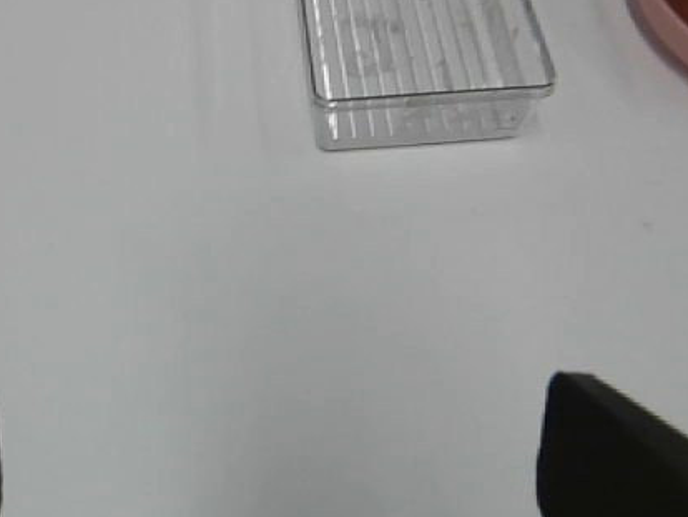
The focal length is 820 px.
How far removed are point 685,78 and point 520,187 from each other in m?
0.14

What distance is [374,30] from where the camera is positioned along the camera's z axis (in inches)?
20.84

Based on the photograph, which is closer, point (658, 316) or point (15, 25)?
point (658, 316)

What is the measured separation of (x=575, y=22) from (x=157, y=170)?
290 mm

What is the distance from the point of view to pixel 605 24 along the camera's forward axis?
54.7cm

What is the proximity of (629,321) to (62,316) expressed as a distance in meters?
0.29

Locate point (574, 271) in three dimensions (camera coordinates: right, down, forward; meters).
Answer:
(0.122, 0.007, 0.454)

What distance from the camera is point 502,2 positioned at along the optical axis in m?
0.51

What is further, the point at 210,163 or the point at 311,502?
the point at 210,163

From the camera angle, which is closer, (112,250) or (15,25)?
(112,250)

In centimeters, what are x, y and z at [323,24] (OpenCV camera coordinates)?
(-1.3, -15.3, 53.0)

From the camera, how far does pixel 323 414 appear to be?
401 mm

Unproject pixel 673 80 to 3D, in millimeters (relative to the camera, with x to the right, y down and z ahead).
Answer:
(203, -111, 528)

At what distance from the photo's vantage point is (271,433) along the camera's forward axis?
0.40 meters

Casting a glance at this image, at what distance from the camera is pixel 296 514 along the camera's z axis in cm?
37.7

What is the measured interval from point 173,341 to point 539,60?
254 millimetres

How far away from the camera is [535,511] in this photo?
0.39 m

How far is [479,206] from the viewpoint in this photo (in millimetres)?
470

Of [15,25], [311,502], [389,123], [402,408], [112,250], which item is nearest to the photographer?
[311,502]

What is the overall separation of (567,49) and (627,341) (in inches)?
7.91

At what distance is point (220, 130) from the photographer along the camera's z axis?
48.1 centimetres

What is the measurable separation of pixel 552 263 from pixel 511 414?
9.1 centimetres

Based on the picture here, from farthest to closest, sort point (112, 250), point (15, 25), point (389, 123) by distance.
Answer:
1. point (15, 25)
2. point (389, 123)
3. point (112, 250)
